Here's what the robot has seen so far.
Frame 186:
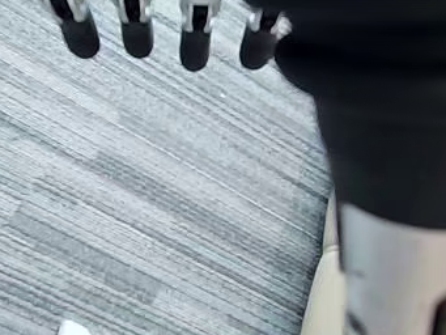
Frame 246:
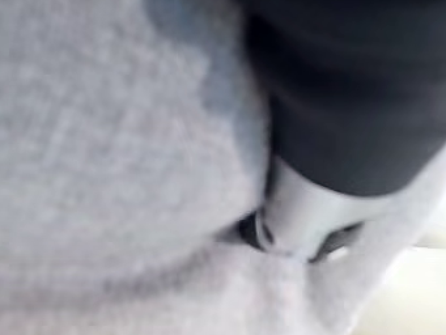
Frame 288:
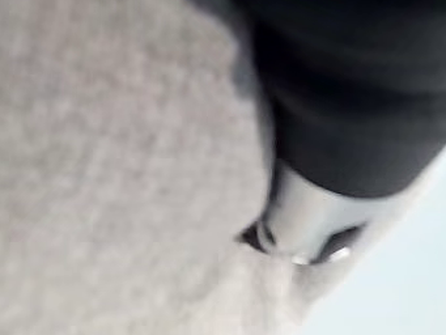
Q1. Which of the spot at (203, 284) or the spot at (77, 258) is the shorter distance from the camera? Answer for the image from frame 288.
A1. The spot at (77, 258)

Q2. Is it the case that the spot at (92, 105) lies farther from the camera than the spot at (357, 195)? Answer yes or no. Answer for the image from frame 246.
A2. No

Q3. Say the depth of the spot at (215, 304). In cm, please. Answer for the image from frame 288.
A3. About 10.1 centimetres

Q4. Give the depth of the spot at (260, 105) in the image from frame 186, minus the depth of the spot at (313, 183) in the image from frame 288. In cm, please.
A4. 66.4 centimetres

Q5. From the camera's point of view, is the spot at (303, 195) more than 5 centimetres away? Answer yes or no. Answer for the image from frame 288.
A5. Yes

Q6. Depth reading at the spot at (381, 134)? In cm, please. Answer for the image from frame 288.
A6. About 6.4 centimetres

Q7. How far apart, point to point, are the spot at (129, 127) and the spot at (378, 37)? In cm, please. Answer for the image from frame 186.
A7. About 55.4 centimetres

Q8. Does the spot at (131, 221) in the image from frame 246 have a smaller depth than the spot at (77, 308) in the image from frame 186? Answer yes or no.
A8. Yes

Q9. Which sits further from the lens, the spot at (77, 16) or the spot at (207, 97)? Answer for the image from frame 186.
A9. The spot at (207, 97)

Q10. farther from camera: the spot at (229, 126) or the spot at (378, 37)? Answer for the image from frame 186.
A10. The spot at (229, 126)

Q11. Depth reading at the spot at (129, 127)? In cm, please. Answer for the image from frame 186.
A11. About 58.2 centimetres

